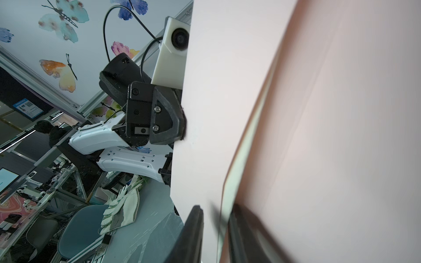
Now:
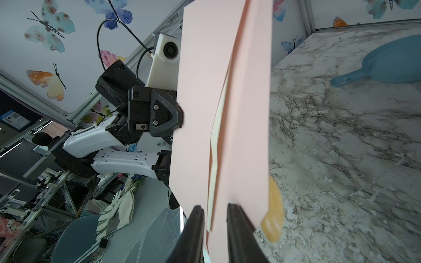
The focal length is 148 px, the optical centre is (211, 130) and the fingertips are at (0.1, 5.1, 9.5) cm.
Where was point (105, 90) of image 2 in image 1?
[106, 87]
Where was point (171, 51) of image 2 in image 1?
[181, 40]
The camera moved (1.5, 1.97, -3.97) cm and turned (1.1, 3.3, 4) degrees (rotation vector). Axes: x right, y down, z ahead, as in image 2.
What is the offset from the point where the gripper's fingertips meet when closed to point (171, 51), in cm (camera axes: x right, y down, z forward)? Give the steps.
Same point in image 1: (181, 40)
Lens distortion: small
Without the rotation = (181, 40) rotated by (-1.1, -3.3, -4) degrees = (166, 45)
Parallax in y = 45 - 51 = -6 px, too small to triangulate
Depth by eye: about 19.7 cm
Right of the camera: about -5.4 cm
Down from the camera: about -9.9 cm
Offset = (right, down, depth) - fingertips = (-5.4, -9.9, 19.7) - (0.1, 5.1, 9.5) = (-5.5, -15.0, 10.2) cm
Between the fingers? no
